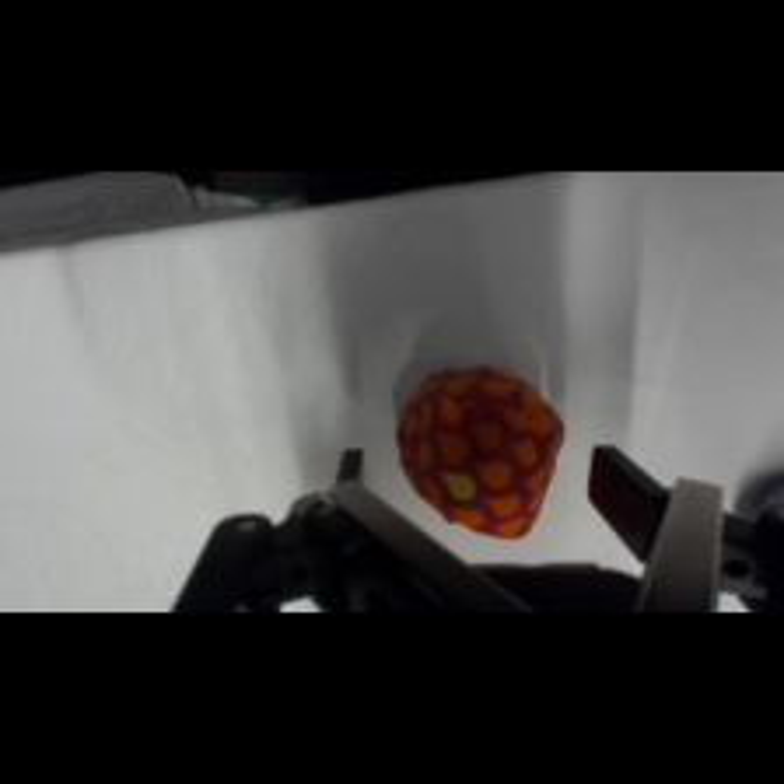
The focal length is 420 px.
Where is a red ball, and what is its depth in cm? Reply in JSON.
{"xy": [481, 449], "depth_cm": 14.6}
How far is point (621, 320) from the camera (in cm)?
17.9
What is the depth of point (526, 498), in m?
0.15
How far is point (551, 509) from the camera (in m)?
0.21
